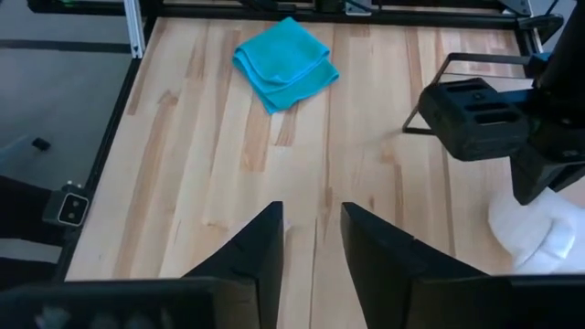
I need the width of the teal cloth.
A. 251 mm
B. 153 mm
B

I want to know how far the teal cloth is from the camera.
A. 553 mm
B. 270 mm
A

